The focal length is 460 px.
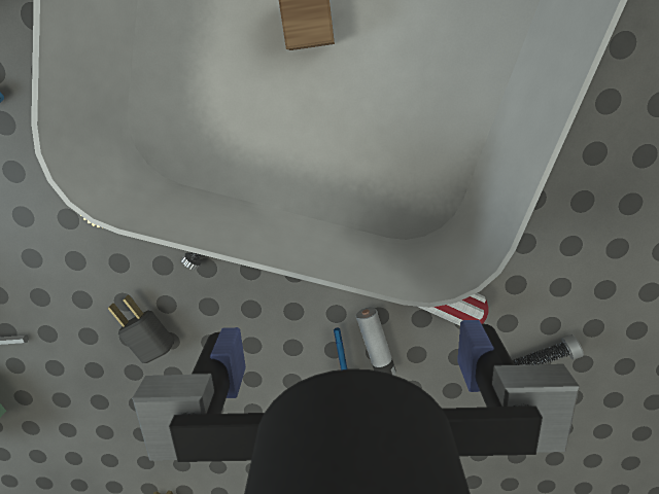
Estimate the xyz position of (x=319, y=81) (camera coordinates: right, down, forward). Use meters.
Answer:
(-0.005, -0.091, 0.251)

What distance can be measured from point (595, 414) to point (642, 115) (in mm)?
210

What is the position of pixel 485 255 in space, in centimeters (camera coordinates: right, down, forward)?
(7.4, 0.4, 21.6)

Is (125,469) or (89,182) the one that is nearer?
(89,182)

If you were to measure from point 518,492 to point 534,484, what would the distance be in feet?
0.048

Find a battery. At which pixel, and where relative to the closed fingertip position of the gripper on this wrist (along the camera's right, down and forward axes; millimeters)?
[375, 341], offset (21, 20, 103)

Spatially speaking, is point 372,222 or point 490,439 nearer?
point 490,439

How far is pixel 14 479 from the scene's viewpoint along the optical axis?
0.372m

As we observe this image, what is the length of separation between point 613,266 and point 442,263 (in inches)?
5.12

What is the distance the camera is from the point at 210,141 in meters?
0.265

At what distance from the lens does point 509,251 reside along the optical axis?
197mm

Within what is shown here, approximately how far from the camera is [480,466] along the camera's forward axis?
0.353 m

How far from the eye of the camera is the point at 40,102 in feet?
0.596

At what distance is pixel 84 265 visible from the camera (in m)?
0.300

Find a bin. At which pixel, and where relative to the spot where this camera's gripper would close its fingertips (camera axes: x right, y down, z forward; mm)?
(318, 133), offset (-15, -107, 67)

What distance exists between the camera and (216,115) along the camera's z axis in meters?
0.260

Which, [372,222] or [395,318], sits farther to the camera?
[395,318]

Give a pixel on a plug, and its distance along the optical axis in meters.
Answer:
[142, 332], 0.298 meters

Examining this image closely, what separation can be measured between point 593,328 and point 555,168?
117 mm

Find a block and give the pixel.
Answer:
(306, 24)

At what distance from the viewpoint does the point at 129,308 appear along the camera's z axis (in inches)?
12.23

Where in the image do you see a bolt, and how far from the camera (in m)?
(192, 260), 0.287 m
